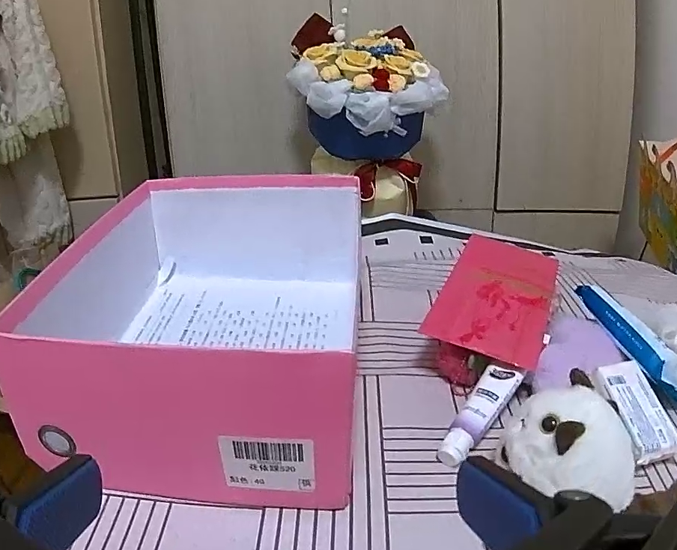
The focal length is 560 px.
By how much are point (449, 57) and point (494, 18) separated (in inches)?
5.35

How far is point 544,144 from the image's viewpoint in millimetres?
1181

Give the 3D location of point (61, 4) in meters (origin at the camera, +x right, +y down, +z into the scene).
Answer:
(-0.610, -0.643, 1.066)

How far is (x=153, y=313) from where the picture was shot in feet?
1.64

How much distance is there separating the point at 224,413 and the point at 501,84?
3.486ft

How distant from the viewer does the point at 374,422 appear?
375 mm

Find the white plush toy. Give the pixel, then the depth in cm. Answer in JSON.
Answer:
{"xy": [571, 441], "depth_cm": 26.7}

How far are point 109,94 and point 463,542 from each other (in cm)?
122.5

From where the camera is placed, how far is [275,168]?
1173mm

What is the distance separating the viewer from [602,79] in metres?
1.12

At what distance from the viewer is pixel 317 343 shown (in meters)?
0.45

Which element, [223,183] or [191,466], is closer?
[191,466]

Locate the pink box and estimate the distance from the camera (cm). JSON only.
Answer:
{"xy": [193, 408], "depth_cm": 26.7}

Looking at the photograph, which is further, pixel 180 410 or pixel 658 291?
pixel 658 291

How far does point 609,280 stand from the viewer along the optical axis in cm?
57.6

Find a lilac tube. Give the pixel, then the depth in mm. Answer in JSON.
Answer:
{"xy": [481, 411], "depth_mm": 352}

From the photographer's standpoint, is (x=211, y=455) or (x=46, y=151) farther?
(x=46, y=151)

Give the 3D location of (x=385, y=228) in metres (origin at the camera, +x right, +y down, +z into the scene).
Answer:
(0.059, -0.058, 0.699)

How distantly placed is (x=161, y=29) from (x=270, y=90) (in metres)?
0.26

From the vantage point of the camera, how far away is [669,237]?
2.866ft
